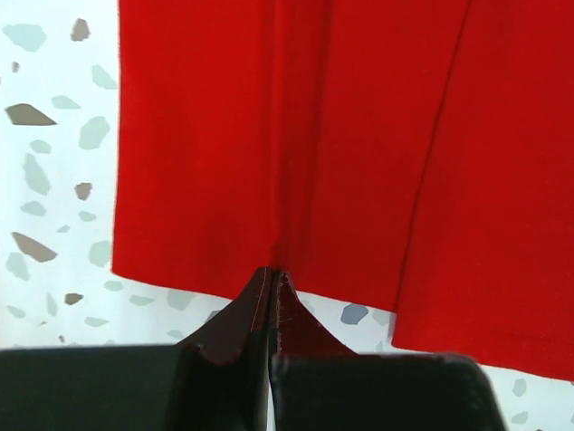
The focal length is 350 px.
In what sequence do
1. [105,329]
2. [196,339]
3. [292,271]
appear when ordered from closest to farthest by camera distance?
[196,339] < [292,271] < [105,329]

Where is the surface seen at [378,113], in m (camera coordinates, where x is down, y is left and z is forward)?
(-0.046, -0.042, 0.160)

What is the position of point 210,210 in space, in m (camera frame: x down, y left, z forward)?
(-0.003, 0.039, 0.181)

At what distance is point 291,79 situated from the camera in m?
0.161

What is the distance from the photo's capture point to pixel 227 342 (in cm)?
7.5

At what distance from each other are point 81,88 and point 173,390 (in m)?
0.188

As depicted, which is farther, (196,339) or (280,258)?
(280,258)

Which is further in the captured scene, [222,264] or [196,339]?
[222,264]

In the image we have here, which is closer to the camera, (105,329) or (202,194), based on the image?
(202,194)

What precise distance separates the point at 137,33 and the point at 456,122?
15.2 cm

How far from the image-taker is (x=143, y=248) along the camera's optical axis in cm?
19.3

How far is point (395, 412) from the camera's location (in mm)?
30

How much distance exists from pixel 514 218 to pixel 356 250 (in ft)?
0.250

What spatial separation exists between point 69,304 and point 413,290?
19.8 cm

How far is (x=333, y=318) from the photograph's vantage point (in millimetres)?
192

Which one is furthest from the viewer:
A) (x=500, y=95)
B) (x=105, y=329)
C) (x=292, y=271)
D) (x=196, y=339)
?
(x=105, y=329)

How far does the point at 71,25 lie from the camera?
169mm

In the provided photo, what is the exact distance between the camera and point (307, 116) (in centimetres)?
16.5

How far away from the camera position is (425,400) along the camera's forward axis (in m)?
0.030

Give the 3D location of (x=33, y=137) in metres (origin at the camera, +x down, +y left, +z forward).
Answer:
(-0.041, 0.133, 0.186)

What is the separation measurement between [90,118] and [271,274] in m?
0.126

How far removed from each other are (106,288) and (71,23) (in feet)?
0.455

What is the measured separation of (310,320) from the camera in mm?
90
